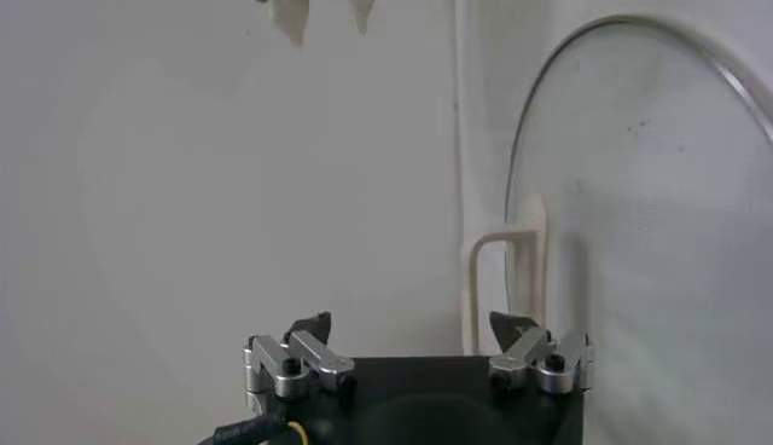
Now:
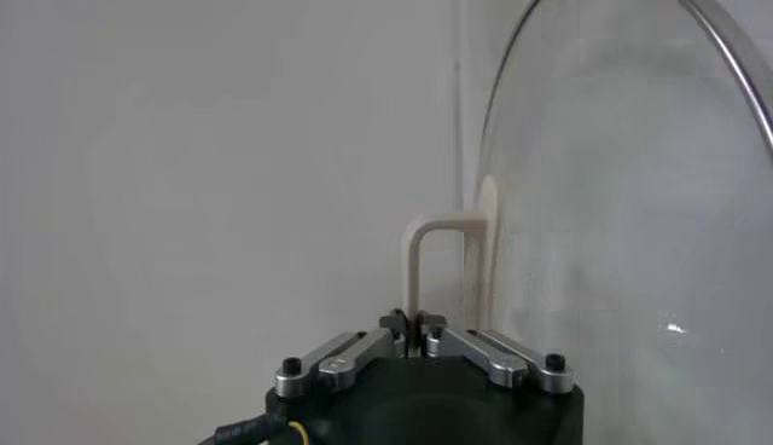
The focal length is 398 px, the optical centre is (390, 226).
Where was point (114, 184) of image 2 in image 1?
[134, 216]
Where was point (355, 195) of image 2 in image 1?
[362, 226]
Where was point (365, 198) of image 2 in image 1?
[371, 229]
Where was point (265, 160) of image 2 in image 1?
[277, 193]
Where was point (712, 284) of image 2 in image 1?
[663, 312]
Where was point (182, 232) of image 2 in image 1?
[197, 262]
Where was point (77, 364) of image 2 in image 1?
[91, 390]
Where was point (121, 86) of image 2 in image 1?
[145, 126]
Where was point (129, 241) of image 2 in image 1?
[147, 270]
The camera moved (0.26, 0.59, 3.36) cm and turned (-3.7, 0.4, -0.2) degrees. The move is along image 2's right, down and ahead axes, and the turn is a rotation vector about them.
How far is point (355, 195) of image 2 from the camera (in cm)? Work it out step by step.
Same point in image 1: (362, 226)
Lens distortion: small
With the camera's turn undone = (362, 226) rotated by (3.7, -0.4, 0.2) degrees = (359, 200)
Parallax in y = 200 - 195 = 5 px, too small to triangulate
Estimated depth ~ 62.2 cm
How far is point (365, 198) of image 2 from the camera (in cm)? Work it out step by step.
Same point in image 1: (371, 229)
Lens distortion: small
With the camera's turn undone = (371, 229) rotated by (3.7, -0.4, 0.2) degrees = (368, 203)
Parallax in y = 203 - 198 = 5 px, too small to triangulate
Estimated depth ~ 62.3 cm
